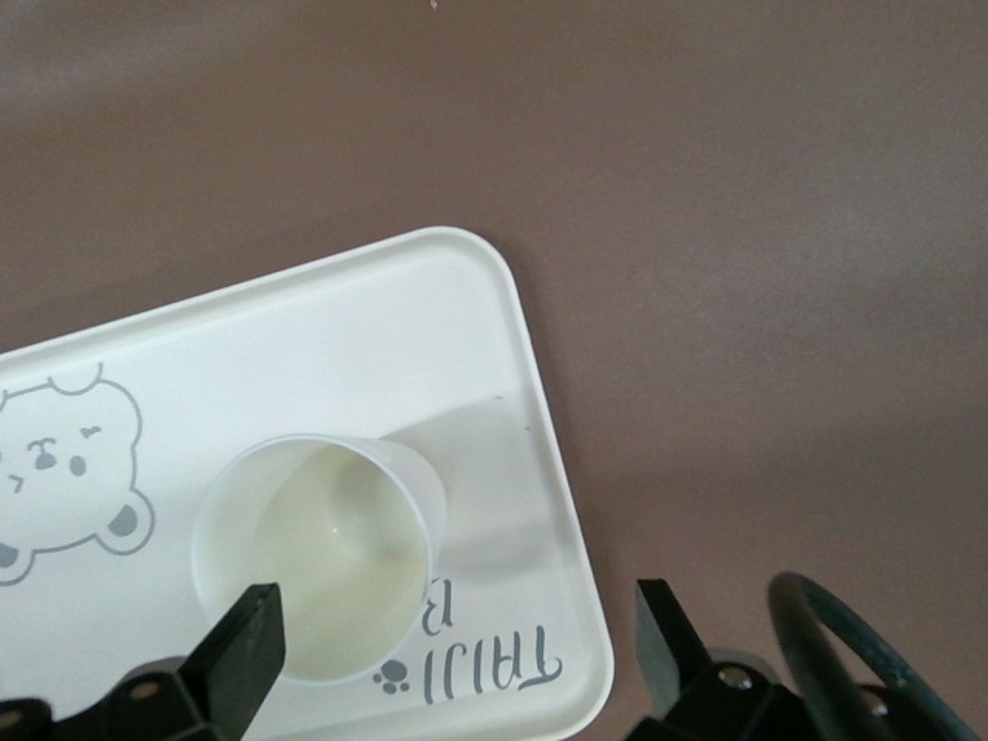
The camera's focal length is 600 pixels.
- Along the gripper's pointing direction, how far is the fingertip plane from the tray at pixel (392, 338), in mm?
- 109 mm
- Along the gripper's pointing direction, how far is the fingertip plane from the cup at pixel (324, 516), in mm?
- 100 mm
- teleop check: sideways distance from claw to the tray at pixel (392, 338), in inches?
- left 1.4 in
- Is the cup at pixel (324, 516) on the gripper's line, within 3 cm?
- no
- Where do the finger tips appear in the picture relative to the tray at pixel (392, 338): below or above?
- below
